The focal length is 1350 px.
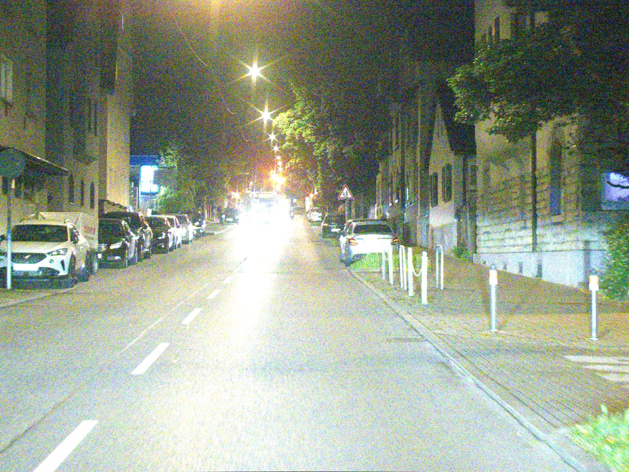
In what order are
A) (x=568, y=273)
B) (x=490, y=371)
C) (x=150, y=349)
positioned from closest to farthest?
(x=490, y=371)
(x=150, y=349)
(x=568, y=273)

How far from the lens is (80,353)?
49.9 feet

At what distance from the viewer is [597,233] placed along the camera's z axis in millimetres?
27750

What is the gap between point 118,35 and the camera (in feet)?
216

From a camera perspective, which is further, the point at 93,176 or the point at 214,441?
the point at 93,176

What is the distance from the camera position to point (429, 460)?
8.70m

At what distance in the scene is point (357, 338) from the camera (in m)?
17.4

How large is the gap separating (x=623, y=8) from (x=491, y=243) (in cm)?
2051

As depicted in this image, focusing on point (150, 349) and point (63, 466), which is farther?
point (150, 349)

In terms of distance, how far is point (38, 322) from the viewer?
771 inches

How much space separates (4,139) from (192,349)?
26.1 metres

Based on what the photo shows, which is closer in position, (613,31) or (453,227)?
(613,31)

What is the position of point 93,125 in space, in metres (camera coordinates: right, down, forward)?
(-9.08, -4.49, 55.18)

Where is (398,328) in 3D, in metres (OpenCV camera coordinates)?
(1.19, 1.30, 19.13)

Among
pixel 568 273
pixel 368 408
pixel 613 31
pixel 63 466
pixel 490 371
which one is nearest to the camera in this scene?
pixel 63 466

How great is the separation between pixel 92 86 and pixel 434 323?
38.1 m

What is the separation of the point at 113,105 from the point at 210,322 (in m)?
46.5

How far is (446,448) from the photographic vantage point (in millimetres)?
9141

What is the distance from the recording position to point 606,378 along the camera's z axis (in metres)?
13.3

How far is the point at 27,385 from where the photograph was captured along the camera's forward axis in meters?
12.4

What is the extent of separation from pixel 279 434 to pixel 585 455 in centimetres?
228

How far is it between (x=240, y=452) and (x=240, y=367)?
4816 millimetres

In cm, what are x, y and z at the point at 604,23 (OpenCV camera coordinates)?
(481, -349, 2236)
